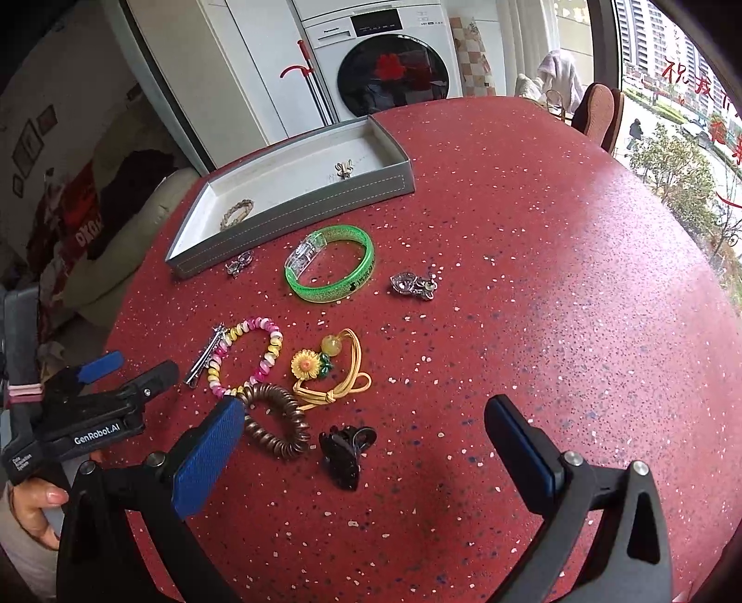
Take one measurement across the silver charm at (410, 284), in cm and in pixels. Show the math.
Physical span ≈ 3.3 cm
Edges: (390, 279), (435, 291)
Apparent span = √((435 − 390)² + (291 − 279)²) = 47 px
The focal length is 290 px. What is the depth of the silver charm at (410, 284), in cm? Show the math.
Depth = focal length × physical span ÷ apparent span = 290 × 3.3 ÷ 47 = 20.4 cm
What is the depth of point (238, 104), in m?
0.768
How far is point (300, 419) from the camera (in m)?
0.151
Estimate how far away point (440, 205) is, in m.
0.247
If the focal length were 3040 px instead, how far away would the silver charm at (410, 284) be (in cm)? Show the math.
Depth = focal length × physical span ÷ apparent span = 3040 × 3.3 ÷ 47 = 213.4 cm
